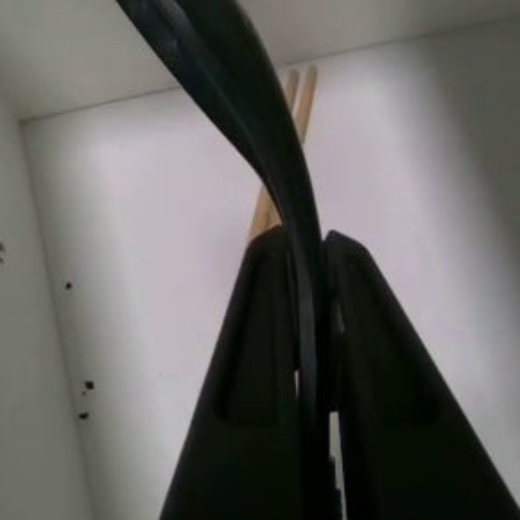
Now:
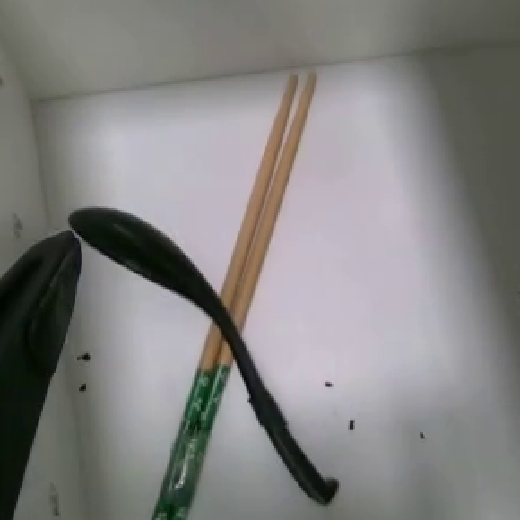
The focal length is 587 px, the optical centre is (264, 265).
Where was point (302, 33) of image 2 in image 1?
[295, 25]
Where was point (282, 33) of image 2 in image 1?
[274, 27]
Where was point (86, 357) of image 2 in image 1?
[90, 385]
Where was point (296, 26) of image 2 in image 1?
[289, 18]
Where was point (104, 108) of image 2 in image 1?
[96, 122]
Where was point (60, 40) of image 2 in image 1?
[41, 53]
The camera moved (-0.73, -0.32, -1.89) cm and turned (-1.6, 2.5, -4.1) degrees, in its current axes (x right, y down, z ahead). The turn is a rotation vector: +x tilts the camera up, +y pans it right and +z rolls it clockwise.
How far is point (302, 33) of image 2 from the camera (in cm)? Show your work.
Match in image 1: (295, 25)
Lens distortion: small
Without the rotation = (295, 25) rotated by (1.6, -2.5, 4.1) degrees = (287, 8)
Parallax in y = 8 − 33 = -25 px
Pixels from centre = 8 − 265 = -257 px
Depth = (focal length × move down − pixels from centre × move ahead) ÷ parallax = (587 × (-0.32) − (-257) × (-1.89)) ÷ (-25) = (-187.84 − 485.73) ÷ (-25) = -673.57 ÷ (-25) = 26.9 cm
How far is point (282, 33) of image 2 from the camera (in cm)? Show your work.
Match in image 1: (274, 27)
Lens distortion: small
Without the rotation = (274, 27) rotated by (1.6, -2.5, 4.1) degrees = (266, 8)
Parallax in y = 8 − 33 = -25 px
Pixels from centre = 8 − 265 = -257 px
Depth = (focal length × move down − pixels from centre × move ahead) ÷ parallax = (587 × (-0.32) − (-257) × (-1.89)) ÷ (-25) = (-187.84 − 485.73) ÷ (-25) = -673.57 ÷ (-25) = 26.9 cm
